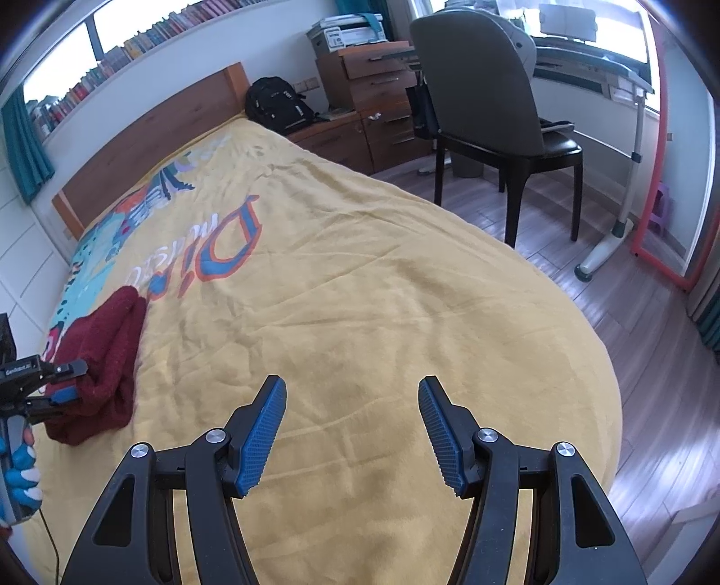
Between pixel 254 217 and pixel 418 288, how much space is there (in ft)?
1.118

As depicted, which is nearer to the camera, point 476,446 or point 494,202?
point 476,446

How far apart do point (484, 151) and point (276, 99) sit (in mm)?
1225

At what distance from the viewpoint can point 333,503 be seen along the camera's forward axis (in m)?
0.157

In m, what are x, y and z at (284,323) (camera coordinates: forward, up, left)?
(0.272, -0.016, 0.070)

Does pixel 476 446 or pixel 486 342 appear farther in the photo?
pixel 486 342

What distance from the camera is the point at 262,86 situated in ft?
3.860

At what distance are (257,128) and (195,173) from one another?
44.1 cm

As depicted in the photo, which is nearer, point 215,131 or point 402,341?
point 402,341

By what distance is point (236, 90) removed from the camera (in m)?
1.180

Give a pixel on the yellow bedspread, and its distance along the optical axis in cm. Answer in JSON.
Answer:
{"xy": [360, 279], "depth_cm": 29.0}

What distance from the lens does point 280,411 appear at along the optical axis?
10.8cm

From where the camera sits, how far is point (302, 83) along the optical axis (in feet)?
4.471

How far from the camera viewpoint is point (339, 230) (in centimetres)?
36.0

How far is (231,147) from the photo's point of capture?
40.95 inches

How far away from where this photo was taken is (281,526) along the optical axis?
15.3 cm

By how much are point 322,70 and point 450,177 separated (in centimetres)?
108.0

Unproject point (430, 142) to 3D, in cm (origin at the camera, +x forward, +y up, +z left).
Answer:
(159.9, 111.8, -51.1)
